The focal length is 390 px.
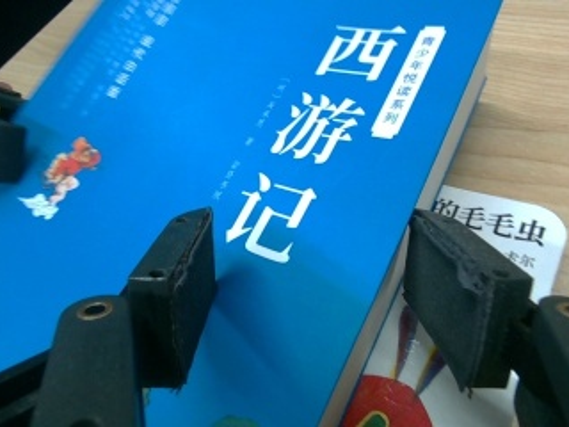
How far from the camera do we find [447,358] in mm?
80

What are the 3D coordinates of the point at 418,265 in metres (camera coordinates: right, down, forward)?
(0.030, 0.012, 0.088)

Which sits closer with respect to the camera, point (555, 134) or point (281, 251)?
point (281, 251)

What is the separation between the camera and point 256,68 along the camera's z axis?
0.137 m

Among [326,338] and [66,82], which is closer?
[326,338]

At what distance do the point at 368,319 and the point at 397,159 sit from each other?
0.038 m

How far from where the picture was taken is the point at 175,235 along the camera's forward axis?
7.6cm

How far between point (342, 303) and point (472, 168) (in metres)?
0.095

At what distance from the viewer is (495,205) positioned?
0.405 ft

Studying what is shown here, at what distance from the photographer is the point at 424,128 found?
0.094m

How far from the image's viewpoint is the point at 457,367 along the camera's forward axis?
0.076 meters

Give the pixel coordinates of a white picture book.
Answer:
[489, 233]

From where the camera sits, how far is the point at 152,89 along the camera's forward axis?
158 mm

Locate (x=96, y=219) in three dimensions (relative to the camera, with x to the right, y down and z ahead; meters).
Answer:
(-0.061, 0.002, 0.125)

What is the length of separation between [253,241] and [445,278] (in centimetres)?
4.3

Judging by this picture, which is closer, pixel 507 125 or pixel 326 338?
pixel 326 338

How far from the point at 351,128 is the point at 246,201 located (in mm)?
33

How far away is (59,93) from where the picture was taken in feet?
0.584
